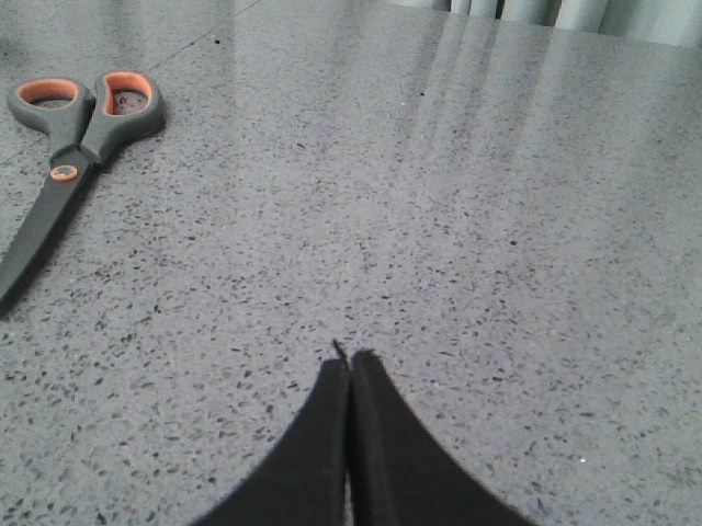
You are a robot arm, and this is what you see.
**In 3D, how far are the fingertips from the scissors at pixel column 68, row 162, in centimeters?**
19.8 centimeters

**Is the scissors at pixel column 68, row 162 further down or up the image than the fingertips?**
up

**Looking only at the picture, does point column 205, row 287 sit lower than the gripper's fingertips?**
no

